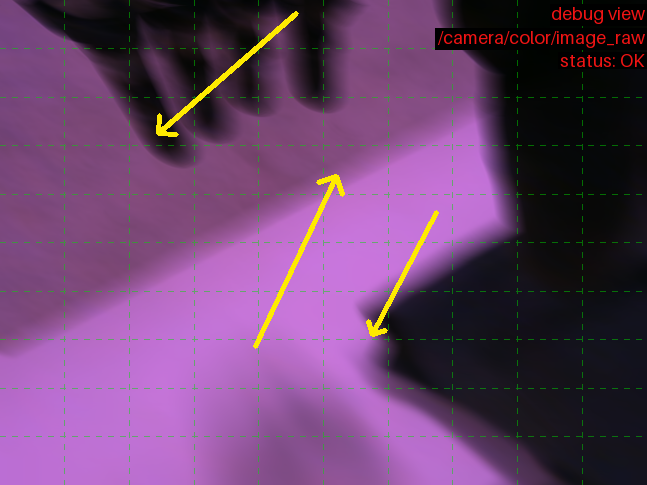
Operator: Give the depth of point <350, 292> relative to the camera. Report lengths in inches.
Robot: I'd say 16.2 inches.
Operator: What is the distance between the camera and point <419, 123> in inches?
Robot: Point <419, 123> sits about 32.9 inches away.
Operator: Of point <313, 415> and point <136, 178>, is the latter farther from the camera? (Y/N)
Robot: Y
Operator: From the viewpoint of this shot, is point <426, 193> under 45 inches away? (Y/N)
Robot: Y
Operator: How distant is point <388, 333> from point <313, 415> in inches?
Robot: Somewhere around 3.3 inches.
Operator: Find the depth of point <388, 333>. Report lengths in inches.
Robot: Its depth is about 12.3 inches.
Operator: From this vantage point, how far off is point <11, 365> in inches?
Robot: It's about 20.7 inches away.
